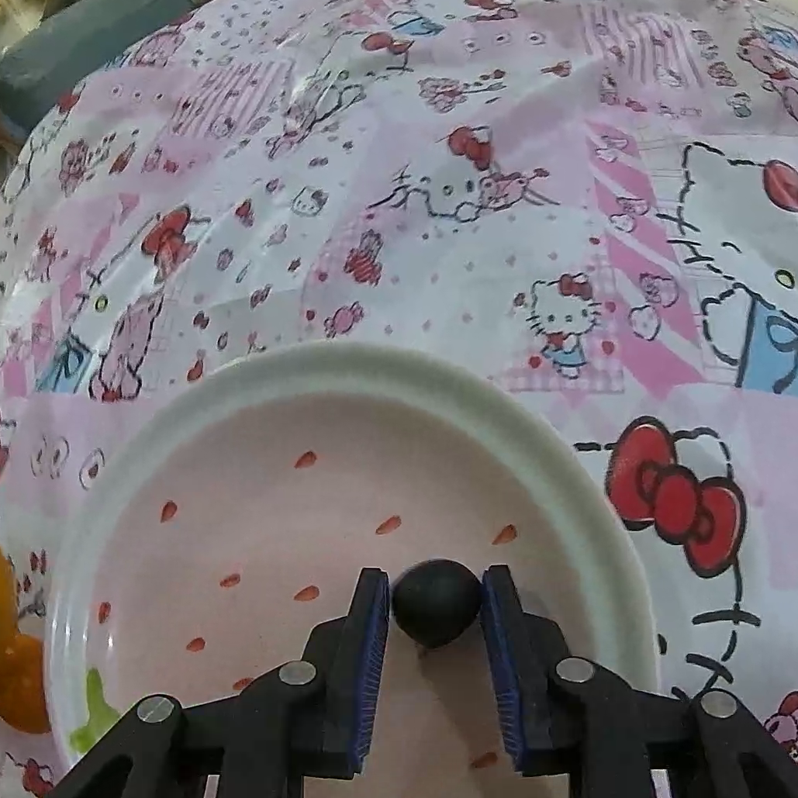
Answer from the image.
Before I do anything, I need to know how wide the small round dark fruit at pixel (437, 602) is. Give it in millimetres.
23 mm

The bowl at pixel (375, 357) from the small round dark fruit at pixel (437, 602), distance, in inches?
2.9 in

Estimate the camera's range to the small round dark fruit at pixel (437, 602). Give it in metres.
0.114 m

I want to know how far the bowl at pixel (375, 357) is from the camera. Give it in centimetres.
14.3 cm

